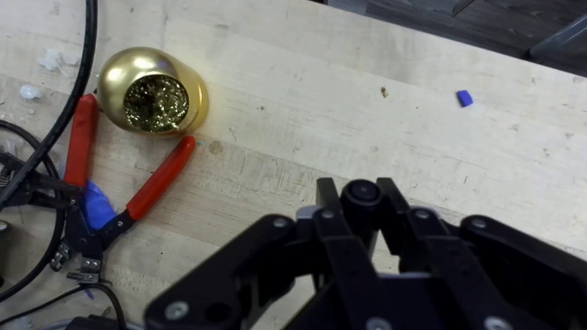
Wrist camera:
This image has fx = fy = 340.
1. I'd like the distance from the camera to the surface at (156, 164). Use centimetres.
Roughly 30.0 centimetres.
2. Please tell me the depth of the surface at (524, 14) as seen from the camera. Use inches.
The camera is 44.4 inches from the surface at (524, 14).
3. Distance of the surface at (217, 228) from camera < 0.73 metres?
Yes.
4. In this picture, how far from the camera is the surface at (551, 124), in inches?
About 10.9 inches.
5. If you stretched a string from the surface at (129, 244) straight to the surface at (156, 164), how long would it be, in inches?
Estimated: 3.1 inches.
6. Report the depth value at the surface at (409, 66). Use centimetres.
About 28.1 centimetres.
